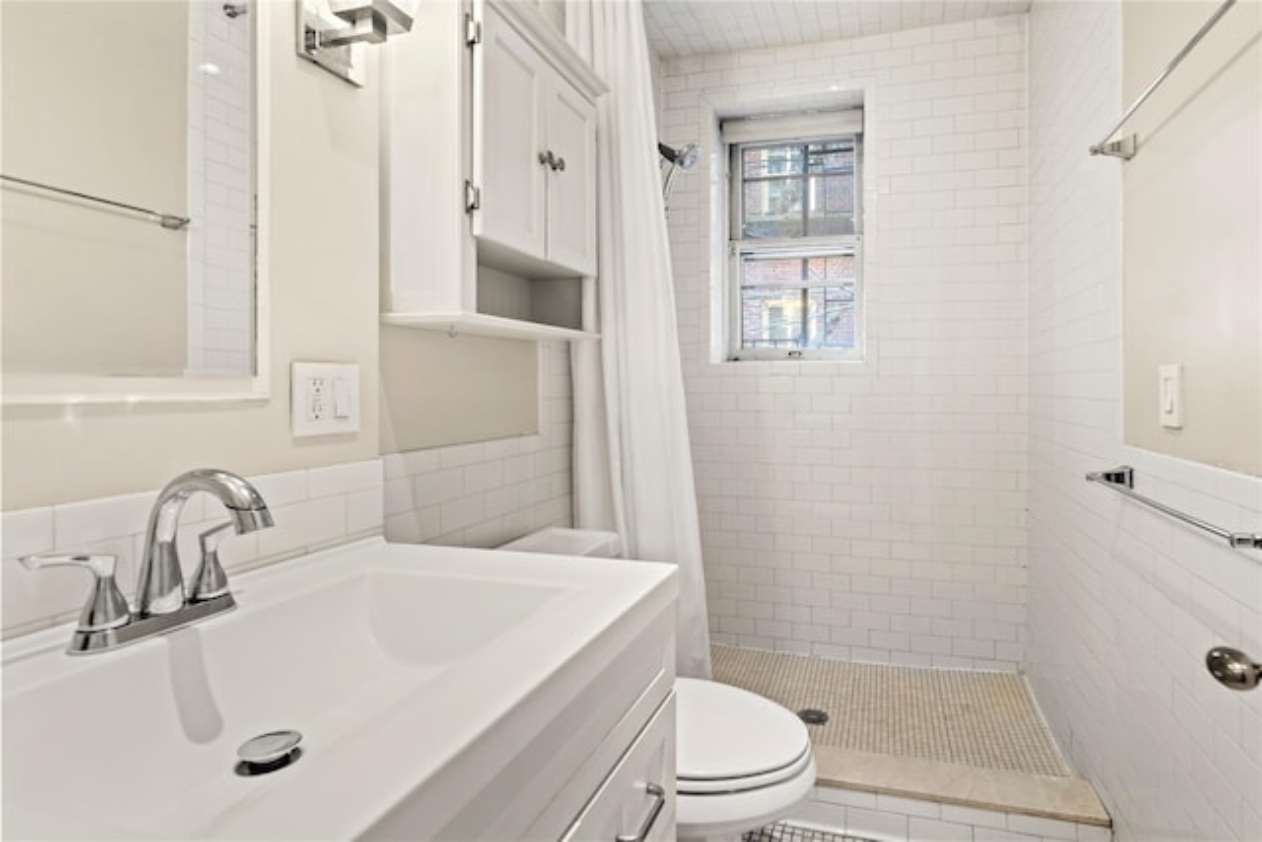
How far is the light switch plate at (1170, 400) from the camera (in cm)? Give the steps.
Edges: (1170, 364), (1171, 429)
Physical size ≈ 12.2 cm
Apparent size = sqrt((1171 - 1170)^2 + (429 - 364)^2) = 65 px
Focal length ≈ 730 px
Distance = focal length * physical size / apparent size = 730 * 12.2 / 65 = 137.0 cm
